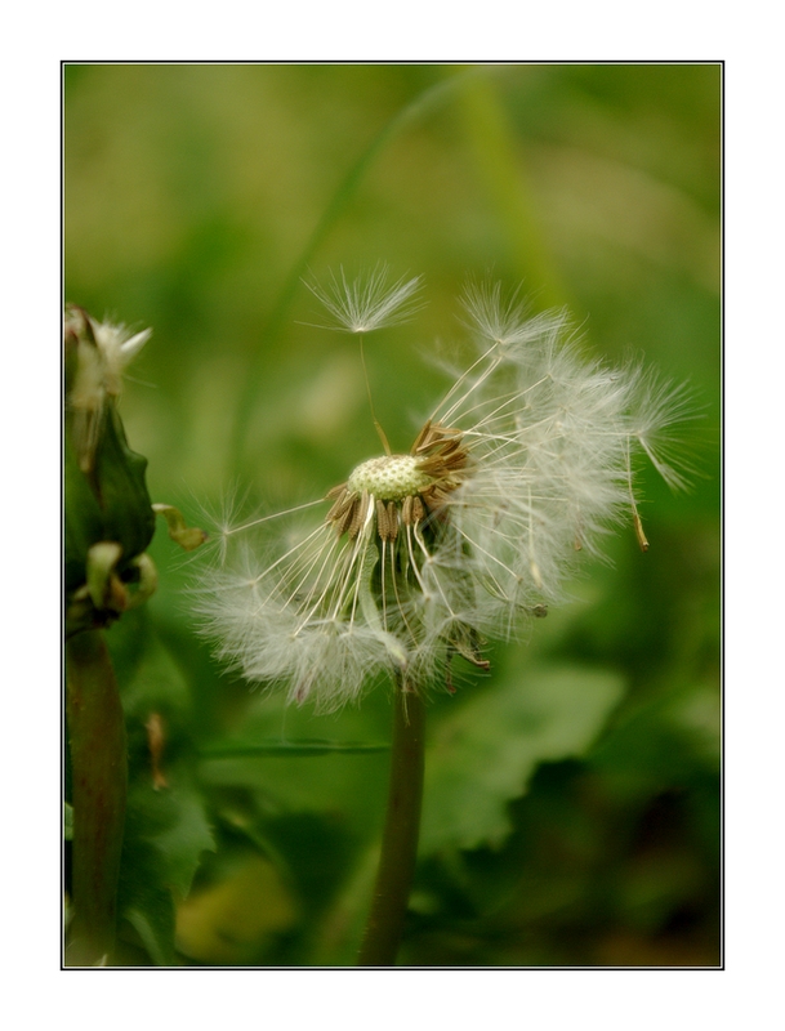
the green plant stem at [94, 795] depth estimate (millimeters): 129
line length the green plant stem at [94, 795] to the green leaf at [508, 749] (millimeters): 40
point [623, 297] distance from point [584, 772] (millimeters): 46
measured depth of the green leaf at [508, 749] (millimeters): 144
